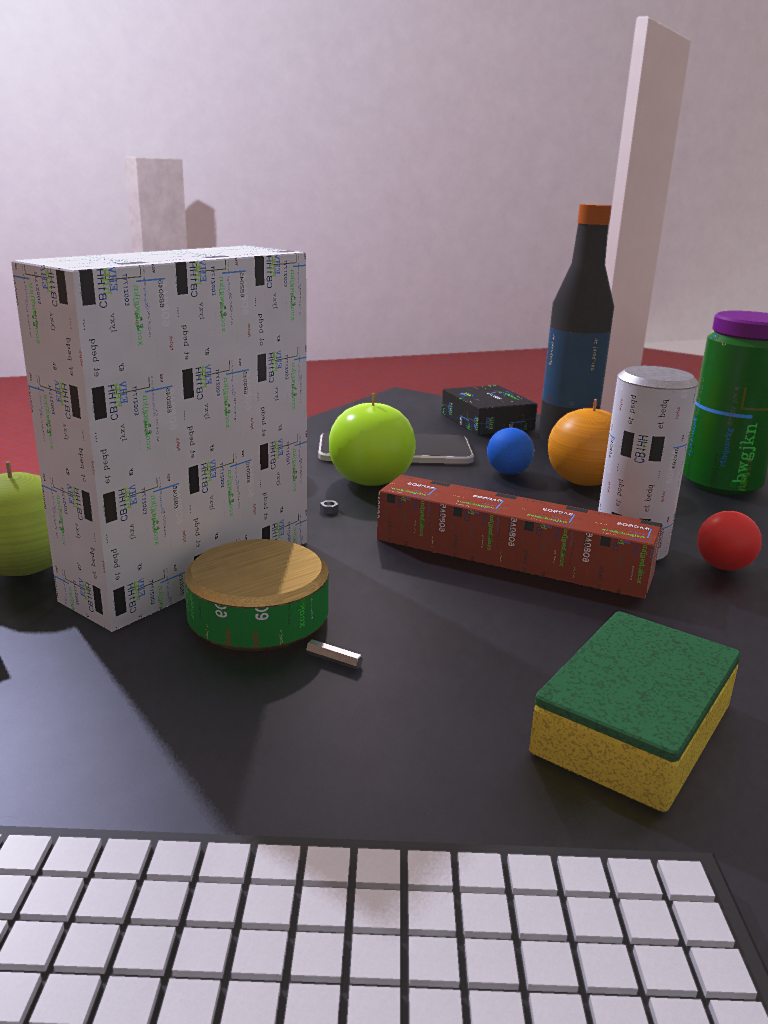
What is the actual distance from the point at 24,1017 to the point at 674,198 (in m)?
5.361

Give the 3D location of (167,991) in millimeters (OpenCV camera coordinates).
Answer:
(-67, 149, 256)

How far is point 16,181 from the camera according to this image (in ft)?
11.729

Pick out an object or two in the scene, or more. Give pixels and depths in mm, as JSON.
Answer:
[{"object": "box", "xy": [488, 409], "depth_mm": 859}]

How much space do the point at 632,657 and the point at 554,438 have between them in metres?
0.338

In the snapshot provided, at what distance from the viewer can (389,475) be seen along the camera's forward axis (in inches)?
27.33

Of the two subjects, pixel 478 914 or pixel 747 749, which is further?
pixel 747 749

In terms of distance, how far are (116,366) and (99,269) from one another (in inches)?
1.97

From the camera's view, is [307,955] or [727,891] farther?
[727,891]

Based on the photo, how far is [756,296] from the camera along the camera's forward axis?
538.2cm

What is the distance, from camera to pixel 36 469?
8.930ft

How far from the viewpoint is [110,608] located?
1.559 ft

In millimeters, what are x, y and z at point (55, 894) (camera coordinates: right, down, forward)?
(-115, 134, 288)

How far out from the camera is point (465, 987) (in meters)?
0.264

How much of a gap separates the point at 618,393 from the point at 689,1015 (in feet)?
1.285

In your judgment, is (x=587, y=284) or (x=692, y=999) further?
(x=587, y=284)

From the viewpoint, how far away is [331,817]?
1.149 feet

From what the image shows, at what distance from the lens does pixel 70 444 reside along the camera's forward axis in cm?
44.9
